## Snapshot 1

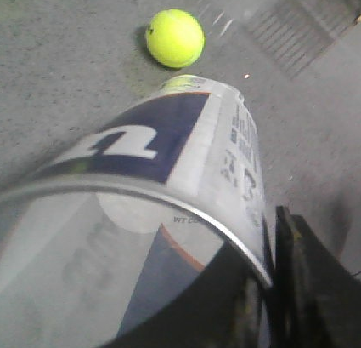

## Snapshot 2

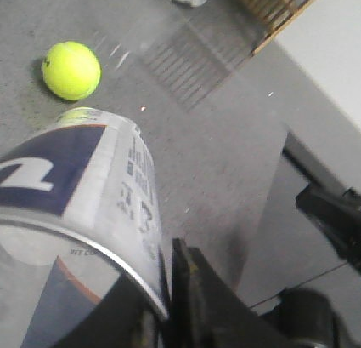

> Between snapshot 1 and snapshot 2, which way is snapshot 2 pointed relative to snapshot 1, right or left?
Right.
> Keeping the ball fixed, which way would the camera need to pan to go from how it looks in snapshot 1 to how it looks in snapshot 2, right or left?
Right.
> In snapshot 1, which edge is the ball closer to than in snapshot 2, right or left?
Right.
